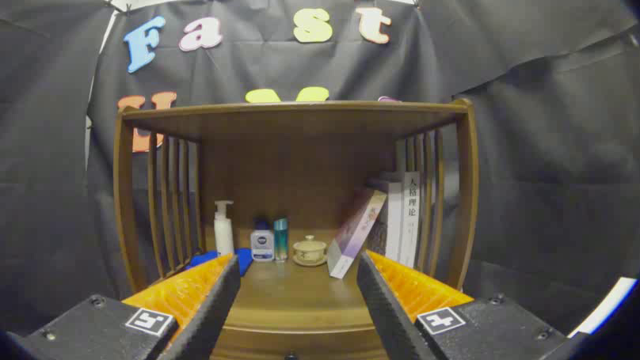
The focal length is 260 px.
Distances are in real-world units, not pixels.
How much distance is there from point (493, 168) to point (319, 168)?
2.145ft

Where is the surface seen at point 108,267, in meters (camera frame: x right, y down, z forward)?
(-0.992, 0.535, 0.832)

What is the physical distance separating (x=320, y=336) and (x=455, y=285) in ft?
0.759

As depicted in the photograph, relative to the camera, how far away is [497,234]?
743 mm

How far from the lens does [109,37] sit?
808 millimetres

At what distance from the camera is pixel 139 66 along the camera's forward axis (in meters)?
0.889

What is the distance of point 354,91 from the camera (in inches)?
39.84

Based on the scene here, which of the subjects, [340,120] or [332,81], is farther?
[332,81]

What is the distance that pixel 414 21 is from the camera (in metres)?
1.013

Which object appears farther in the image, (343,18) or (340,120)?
(343,18)

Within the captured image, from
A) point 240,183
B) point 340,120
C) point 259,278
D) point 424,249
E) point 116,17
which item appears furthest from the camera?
point 116,17

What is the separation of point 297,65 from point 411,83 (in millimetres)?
528

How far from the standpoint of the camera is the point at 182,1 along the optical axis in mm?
905

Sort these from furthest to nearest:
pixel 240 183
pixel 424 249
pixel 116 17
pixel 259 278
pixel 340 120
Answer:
pixel 116 17
pixel 240 183
pixel 259 278
pixel 424 249
pixel 340 120

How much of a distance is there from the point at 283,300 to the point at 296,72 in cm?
96.6

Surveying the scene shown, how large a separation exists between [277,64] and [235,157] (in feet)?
2.012

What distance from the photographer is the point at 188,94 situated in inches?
37.16

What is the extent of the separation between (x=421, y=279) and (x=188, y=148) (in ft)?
2.117

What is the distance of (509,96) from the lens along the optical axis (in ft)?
2.124

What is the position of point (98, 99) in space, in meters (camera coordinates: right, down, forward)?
(-1.067, -0.418, 0.814)

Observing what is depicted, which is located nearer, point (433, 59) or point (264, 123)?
point (264, 123)

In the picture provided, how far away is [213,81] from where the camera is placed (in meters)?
0.957

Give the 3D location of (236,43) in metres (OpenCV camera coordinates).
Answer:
(-0.373, -0.708, 0.958)
